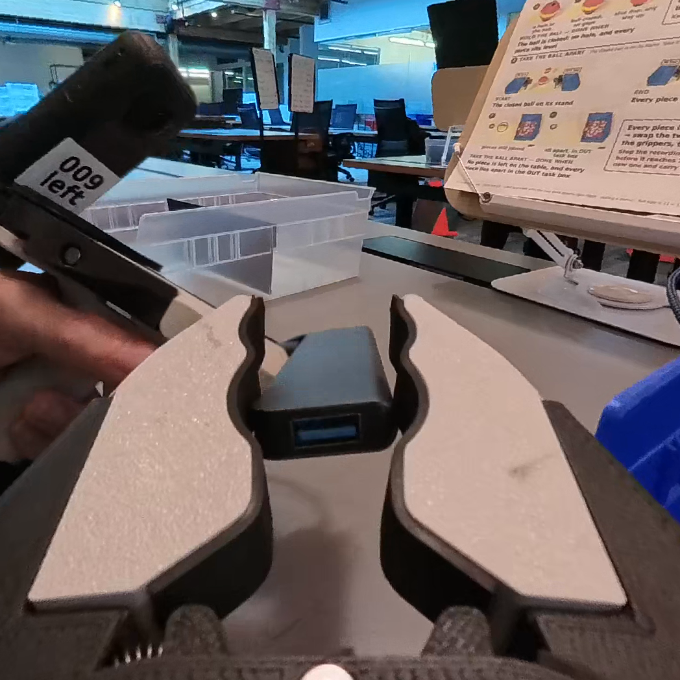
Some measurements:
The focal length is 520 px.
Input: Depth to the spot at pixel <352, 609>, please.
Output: roughly 20 cm
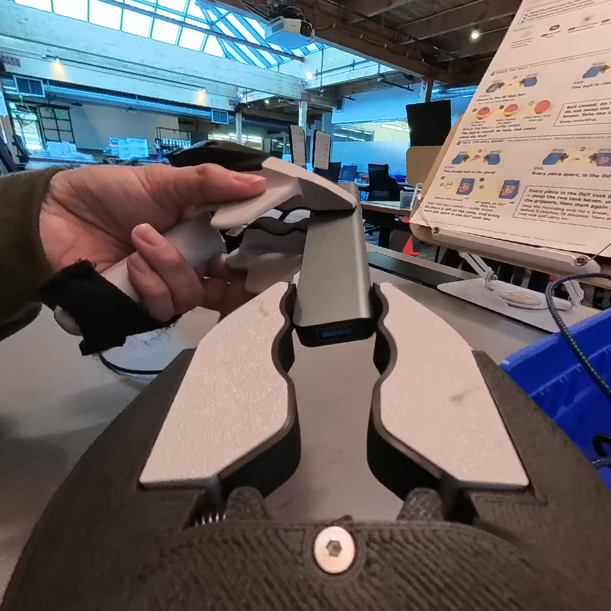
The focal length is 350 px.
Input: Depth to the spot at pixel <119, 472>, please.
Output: roughly 7 cm
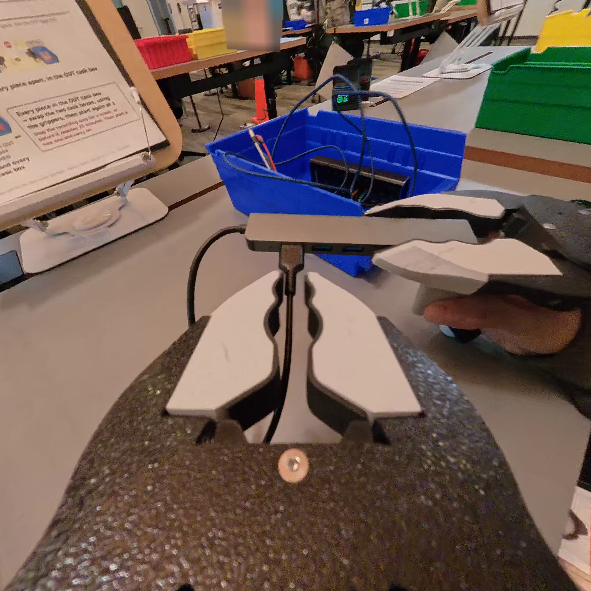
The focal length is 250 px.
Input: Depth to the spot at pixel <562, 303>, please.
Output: roughly 13 cm
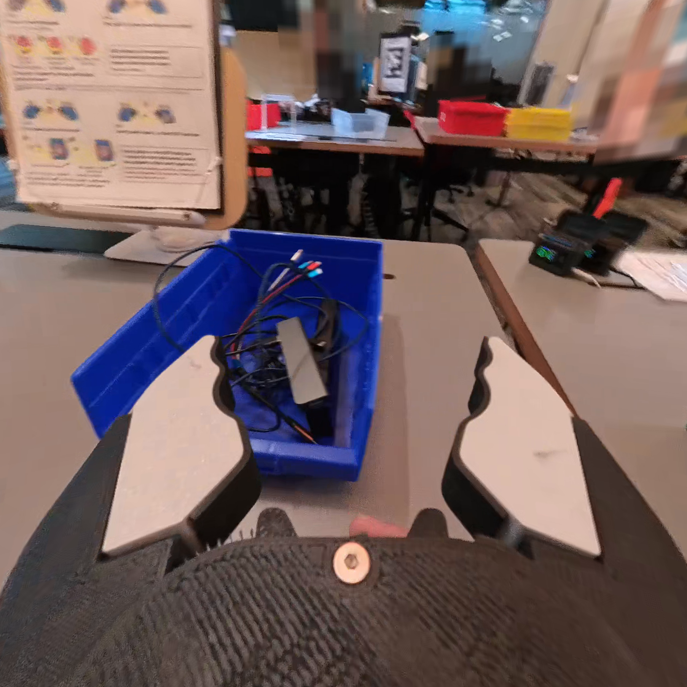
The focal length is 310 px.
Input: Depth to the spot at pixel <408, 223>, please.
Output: roughly 239 cm
